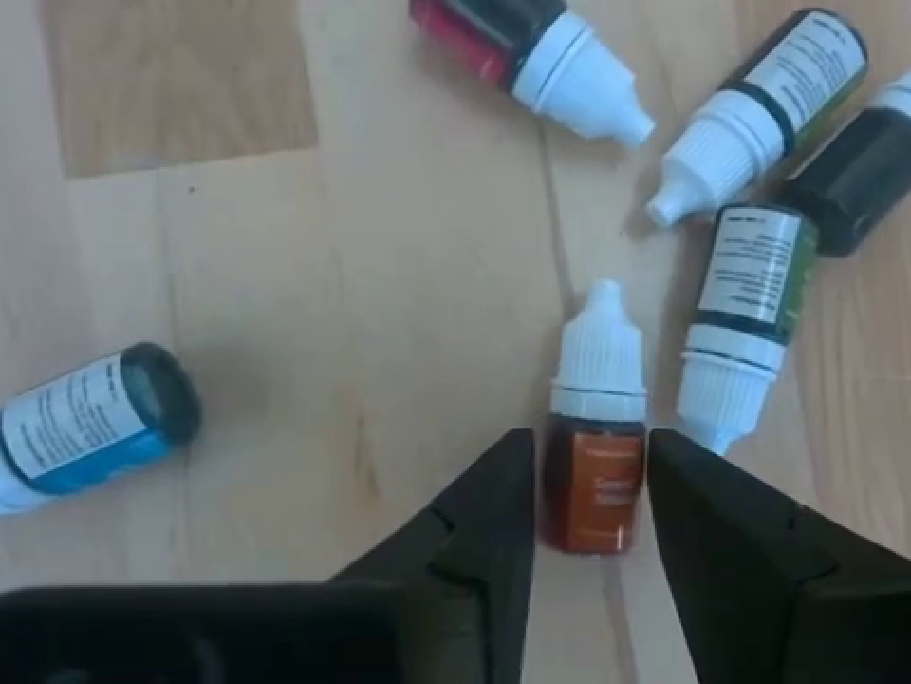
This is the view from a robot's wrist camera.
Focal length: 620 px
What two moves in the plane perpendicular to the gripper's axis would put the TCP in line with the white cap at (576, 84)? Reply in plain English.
Aligning the claw with the white cap at (576, 84) in the gripper frame takes 0.3cm left and 6.1cm up.

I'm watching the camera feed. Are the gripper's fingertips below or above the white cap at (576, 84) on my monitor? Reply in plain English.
In the camera image, the gripper's fingertips are below the white cap at (576, 84).

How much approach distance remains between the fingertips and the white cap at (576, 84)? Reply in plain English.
The forward distance from the fingertips along the gripper's pointing direction to the white cap at (576, 84) is 2.1cm.

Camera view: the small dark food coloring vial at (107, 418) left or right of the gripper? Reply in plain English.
With respect to the fingers, the small dark food coloring vial at (107, 418) is located on the left.

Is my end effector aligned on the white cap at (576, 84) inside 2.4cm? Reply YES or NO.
NO

